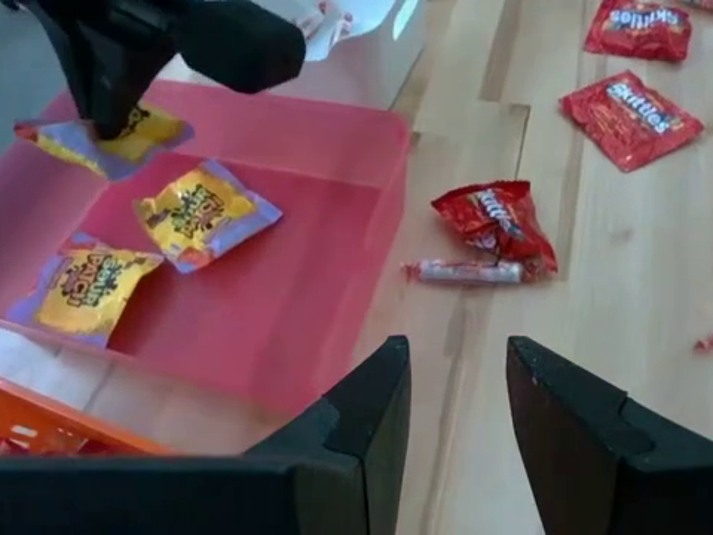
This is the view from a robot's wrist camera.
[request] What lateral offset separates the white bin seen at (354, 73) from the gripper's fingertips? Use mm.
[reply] 55 millimeters left
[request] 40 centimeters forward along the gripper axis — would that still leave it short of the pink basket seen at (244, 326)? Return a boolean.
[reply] false
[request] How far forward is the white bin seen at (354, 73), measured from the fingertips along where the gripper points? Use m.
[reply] ~0.275 meters
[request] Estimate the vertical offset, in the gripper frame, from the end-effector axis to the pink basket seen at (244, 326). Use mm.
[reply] 82 millimeters down
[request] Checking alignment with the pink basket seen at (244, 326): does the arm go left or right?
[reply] left
